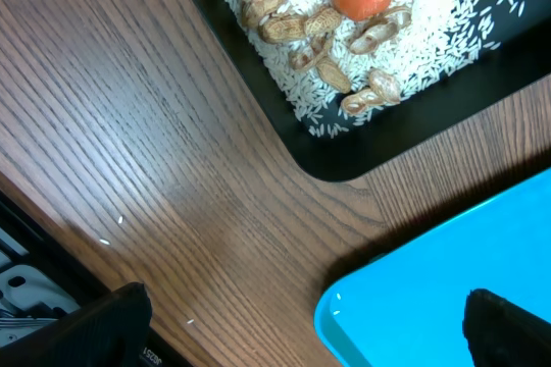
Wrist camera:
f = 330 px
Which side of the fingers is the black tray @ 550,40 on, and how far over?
right 12.6 centimetres
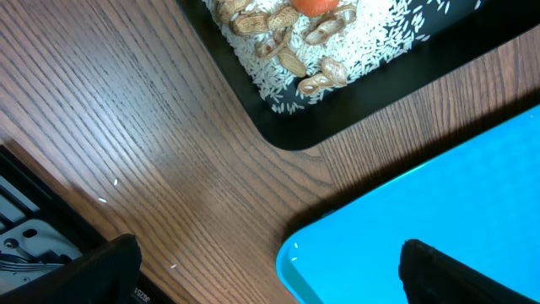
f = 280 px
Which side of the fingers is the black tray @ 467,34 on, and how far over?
right 12.4 centimetres
